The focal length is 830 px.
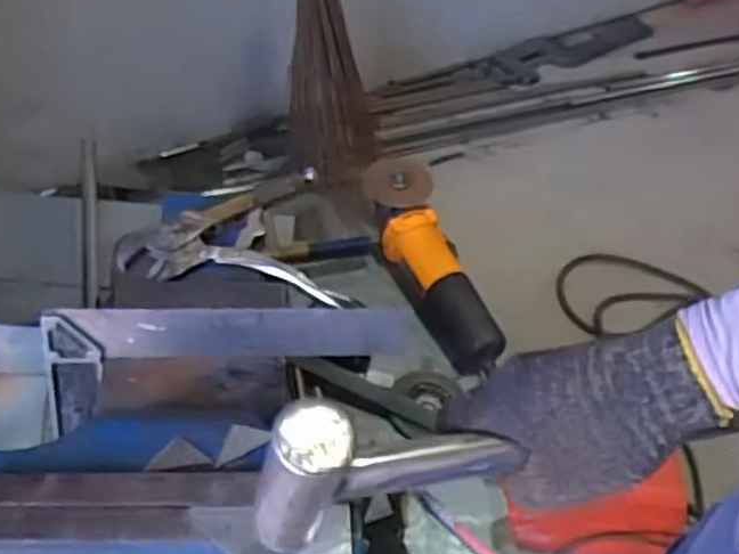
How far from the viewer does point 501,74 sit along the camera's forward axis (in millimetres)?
2360

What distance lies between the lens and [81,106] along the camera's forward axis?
5.765 feet

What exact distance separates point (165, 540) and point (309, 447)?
0.191m

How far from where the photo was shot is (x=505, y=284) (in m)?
1.816

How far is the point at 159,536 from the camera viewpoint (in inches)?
19.93

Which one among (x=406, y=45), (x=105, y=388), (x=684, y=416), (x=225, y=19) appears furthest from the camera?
(x=406, y=45)

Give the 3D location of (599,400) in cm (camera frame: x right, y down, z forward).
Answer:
(11.4, 6.1, 41.4)

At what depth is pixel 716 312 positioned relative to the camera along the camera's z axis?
0.411 m

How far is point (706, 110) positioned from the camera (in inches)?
93.15

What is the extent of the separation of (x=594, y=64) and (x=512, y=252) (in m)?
0.900

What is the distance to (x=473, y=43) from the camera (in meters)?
2.360

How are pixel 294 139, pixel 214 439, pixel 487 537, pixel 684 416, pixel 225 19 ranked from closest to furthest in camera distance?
1. pixel 684 416
2. pixel 214 439
3. pixel 487 537
4. pixel 225 19
5. pixel 294 139

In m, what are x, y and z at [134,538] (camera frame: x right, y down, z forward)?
(-0.145, 0.161, 0.504)

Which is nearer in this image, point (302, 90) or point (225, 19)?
point (225, 19)

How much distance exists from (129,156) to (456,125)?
2.746 feet

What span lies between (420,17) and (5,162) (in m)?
1.108

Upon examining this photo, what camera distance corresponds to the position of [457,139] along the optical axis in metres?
2.139

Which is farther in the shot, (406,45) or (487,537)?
(406,45)

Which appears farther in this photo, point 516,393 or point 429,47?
point 429,47

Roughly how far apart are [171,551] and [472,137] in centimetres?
176.9

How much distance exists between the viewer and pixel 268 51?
1.853 meters

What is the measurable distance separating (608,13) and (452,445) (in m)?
2.460

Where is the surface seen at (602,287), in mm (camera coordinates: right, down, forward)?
(504, 24, 1807)
